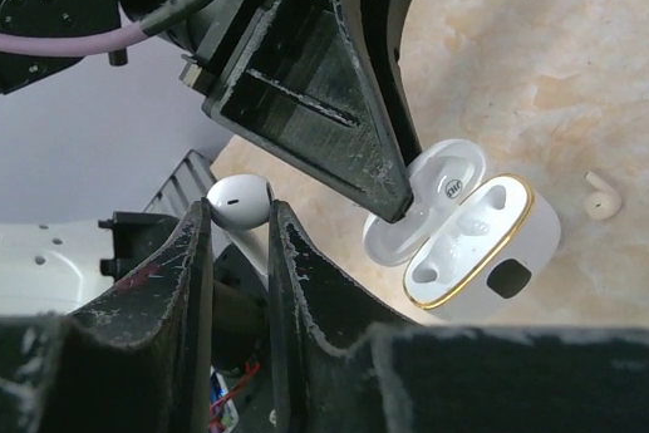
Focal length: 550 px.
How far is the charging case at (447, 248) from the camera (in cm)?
17.9
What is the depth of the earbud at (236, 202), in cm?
14.4
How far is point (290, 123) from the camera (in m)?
0.209
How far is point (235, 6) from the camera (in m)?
0.216
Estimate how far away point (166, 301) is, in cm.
8.1
